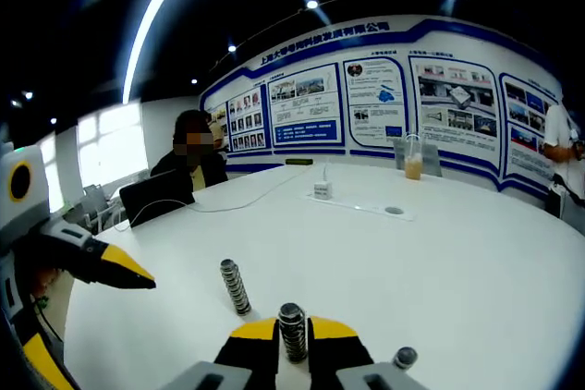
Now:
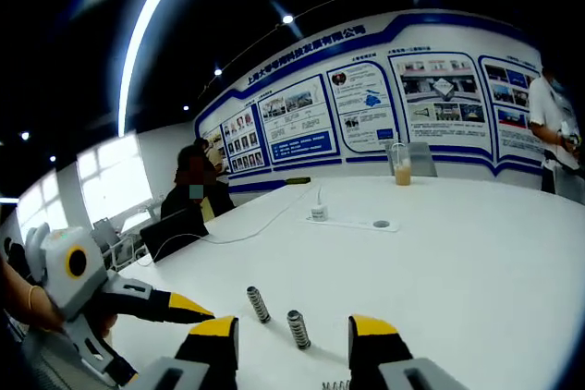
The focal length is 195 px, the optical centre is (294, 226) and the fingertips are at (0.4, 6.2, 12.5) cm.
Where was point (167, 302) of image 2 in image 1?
[101, 253]
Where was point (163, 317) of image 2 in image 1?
[96, 276]
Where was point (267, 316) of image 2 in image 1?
[247, 305]
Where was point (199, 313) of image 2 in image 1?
[135, 274]
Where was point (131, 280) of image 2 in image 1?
[72, 225]
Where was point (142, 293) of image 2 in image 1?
[78, 239]
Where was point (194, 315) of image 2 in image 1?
[130, 277]
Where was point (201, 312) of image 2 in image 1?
[139, 274]
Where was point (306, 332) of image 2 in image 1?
[304, 340]
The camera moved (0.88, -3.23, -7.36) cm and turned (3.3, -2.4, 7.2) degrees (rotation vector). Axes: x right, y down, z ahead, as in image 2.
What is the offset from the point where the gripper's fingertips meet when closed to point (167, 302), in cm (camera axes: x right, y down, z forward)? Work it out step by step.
Same point in image 1: (101, 253)
Lens distortion: too large to triangulate
Estimated depth ~ 14.5 cm
Right of the camera ~ -12.0 cm
Down from the camera ~ 7.2 cm
Offset = (right, down, depth) - fingertips = (-12.0, 7.2, 14.5) - (0.4, 6.2, 12.5) = (-12.4, 1.0, 2.0) cm
Would closing now pinch that exact spot? no
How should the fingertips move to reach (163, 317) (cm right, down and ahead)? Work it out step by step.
Same point in image 1: (96, 276)
Lens distortion: too large to triangulate
Estimated depth ~ 13.8 cm
Right of the camera ~ -12.4 cm
Down from the camera ~ 8.6 cm
Offset = (right, down, depth) - fingertips = (-12.4, 8.6, 13.8) - (0.4, 6.2, 12.5) = (-12.8, 2.4, 1.3) cm
Would closing now pinch that exact spot? no
